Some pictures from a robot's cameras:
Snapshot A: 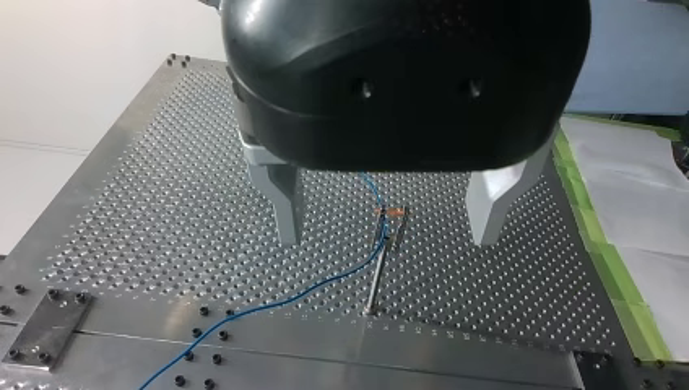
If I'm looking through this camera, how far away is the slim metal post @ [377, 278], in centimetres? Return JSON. {"estimate_cm": 58.3}
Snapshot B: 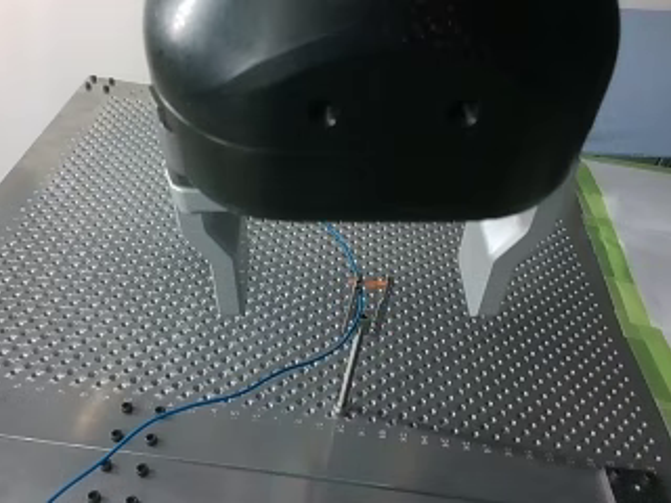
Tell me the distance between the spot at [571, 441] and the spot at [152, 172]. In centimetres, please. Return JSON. {"estimate_cm": 62.4}
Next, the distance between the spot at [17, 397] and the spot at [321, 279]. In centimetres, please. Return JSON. {"estimate_cm": 34.8}
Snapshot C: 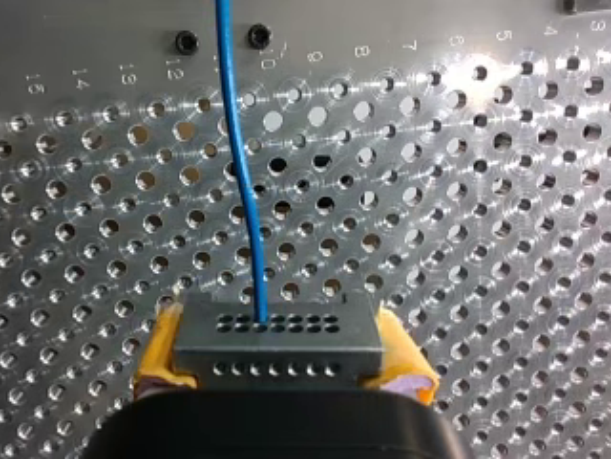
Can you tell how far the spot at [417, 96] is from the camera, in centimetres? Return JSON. {"estimate_cm": 25.7}
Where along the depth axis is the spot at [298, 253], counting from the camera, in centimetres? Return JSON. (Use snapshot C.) {"estimate_cm": 27.0}
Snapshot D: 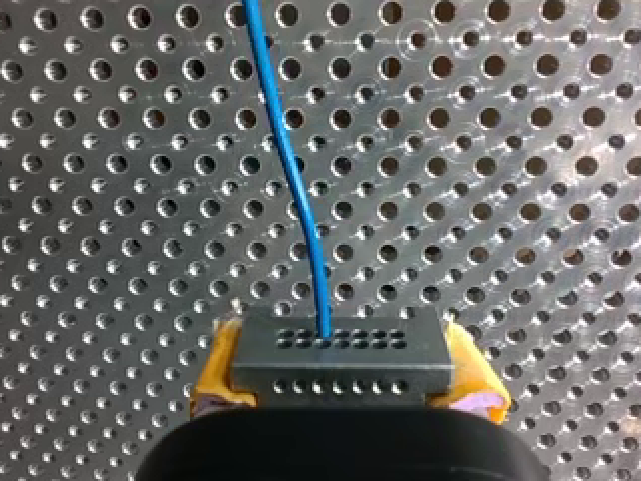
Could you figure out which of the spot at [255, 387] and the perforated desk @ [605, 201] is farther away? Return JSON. {"estimate": "perforated desk @ [605, 201]"}
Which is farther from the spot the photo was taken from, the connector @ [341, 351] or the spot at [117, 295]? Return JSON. {"estimate": "spot at [117, 295]"}
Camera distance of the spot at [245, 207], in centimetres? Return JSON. {"estimate_cm": 27.3}
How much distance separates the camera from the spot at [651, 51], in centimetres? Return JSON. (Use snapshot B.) {"estimate_cm": 129.5}
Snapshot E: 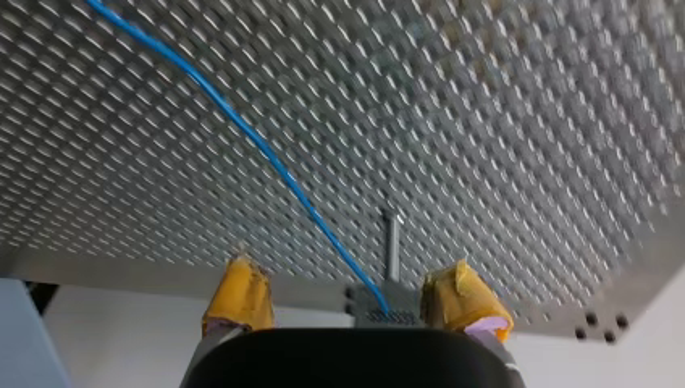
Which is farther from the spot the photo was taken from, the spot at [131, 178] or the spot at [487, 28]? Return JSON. {"estimate": "spot at [131, 178]"}
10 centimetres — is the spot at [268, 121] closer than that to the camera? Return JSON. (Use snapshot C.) {"estimate": false}
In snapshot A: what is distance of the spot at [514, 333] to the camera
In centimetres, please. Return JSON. {"estimate_cm": 61.8}
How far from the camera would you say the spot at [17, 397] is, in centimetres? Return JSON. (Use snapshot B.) {"estimate_cm": 56.4}
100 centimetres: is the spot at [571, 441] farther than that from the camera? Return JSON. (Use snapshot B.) {"estimate": false}
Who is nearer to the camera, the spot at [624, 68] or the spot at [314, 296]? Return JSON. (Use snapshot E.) {"estimate": "spot at [624, 68]"}
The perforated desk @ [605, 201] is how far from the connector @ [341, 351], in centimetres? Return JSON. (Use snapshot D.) {"estimate_cm": 18.4}
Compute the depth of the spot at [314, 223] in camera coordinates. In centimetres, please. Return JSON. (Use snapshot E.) {"estimate_cm": 42.5}
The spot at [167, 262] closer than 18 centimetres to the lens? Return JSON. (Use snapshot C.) {"estimate": false}
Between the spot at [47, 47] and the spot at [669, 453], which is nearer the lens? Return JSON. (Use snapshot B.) {"estimate": "spot at [669, 453]"}
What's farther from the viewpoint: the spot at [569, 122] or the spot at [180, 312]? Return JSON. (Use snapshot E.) {"estimate": "spot at [180, 312]"}
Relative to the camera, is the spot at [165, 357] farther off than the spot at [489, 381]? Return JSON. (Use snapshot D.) {"estimate": true}
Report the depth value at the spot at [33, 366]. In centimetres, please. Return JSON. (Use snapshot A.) {"estimate_cm": 50.1}
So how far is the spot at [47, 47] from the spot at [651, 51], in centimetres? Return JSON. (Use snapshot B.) {"estimate_cm": 133.2}
